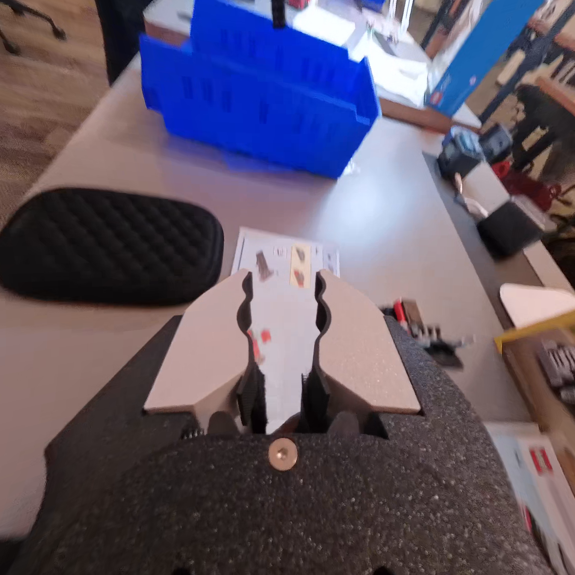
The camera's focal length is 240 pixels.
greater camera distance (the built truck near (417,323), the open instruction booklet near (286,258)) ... open instruction booklet
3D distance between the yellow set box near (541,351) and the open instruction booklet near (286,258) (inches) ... 11.4
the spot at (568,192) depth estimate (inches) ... 93.2
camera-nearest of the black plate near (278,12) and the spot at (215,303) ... spot at (215,303)
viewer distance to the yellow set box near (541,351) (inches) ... 10.0
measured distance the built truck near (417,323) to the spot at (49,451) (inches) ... 11.9
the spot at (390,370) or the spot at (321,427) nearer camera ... spot at (390,370)
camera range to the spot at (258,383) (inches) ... 8.2
